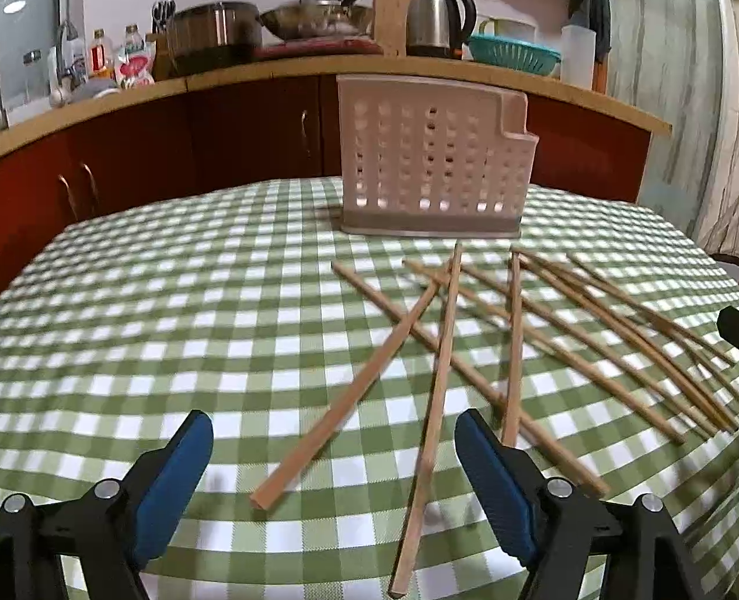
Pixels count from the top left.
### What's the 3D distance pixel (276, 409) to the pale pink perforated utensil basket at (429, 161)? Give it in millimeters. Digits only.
236

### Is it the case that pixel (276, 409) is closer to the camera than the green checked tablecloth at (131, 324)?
Yep

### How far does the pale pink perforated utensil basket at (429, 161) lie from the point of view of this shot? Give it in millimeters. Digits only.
294

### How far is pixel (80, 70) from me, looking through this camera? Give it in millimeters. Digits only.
672

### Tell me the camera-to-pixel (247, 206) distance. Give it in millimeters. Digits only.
395

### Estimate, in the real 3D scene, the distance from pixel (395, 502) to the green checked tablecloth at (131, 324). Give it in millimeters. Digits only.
212

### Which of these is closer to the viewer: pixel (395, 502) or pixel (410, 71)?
pixel (395, 502)

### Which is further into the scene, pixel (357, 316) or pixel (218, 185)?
pixel (218, 185)

